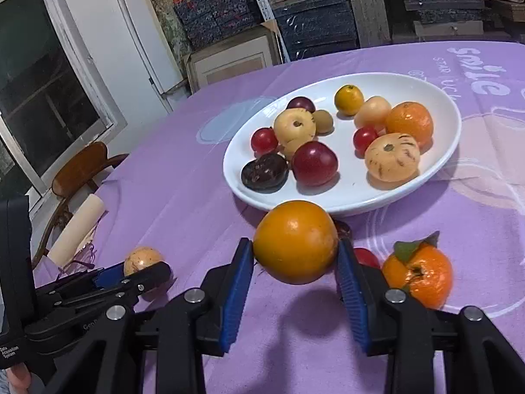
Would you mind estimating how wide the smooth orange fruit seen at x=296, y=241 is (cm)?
About 3.7 centimetres.

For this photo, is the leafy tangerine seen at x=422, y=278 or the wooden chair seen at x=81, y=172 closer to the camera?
The leafy tangerine.

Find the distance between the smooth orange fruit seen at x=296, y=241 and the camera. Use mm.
About 107 millimetres.

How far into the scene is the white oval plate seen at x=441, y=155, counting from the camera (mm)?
About 197 millimetres.

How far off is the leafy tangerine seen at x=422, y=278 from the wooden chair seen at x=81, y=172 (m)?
About 1.194 metres.

